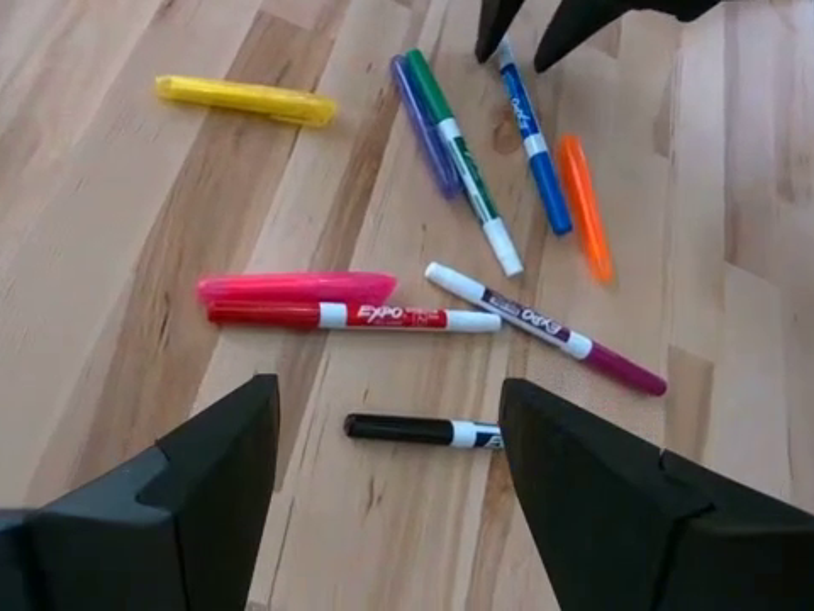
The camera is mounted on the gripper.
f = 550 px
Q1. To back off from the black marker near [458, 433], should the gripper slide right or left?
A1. left

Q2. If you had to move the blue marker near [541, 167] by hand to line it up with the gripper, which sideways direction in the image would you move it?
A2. left

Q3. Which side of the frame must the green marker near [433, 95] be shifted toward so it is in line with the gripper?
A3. left

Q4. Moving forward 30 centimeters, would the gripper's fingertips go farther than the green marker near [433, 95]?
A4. yes

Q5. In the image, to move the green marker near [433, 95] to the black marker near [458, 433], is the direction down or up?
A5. down

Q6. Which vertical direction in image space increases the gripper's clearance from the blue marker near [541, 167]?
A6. down

